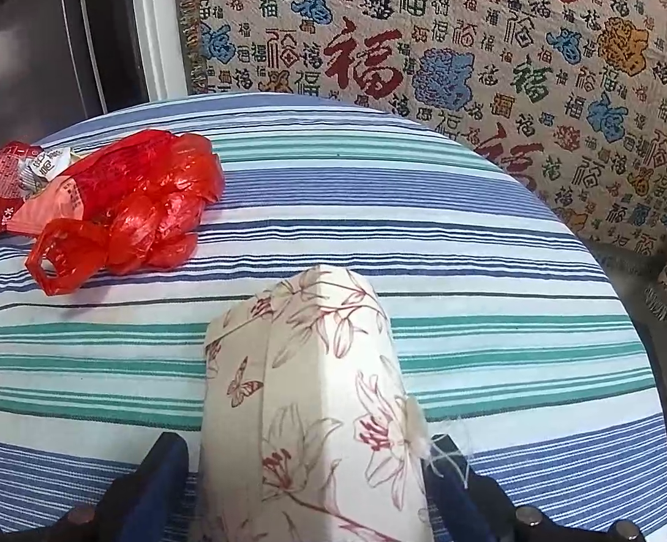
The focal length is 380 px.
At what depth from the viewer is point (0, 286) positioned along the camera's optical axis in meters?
0.178

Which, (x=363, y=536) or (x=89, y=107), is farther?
(x=89, y=107)

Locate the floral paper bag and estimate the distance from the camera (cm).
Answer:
(316, 421), 9.5 cm

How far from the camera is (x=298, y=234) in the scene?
22.0 cm

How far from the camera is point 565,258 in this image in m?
0.233

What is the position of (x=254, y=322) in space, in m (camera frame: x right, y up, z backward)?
(-0.029, -0.018, -0.133)

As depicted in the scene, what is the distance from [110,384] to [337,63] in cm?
60.4

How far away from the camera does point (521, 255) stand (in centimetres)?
22.8

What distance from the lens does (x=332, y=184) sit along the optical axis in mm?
269

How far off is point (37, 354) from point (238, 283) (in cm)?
11.4

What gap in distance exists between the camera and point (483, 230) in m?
0.244

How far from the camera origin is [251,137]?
1.098 feet

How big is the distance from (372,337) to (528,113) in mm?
612

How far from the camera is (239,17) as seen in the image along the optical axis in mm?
534

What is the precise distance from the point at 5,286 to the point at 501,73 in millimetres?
681

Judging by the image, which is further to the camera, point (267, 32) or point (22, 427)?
point (267, 32)

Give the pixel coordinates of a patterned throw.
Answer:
(493, 35)

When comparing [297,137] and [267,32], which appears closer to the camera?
[297,137]

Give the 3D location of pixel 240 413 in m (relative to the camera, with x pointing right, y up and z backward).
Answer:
(-0.029, -0.044, -0.108)
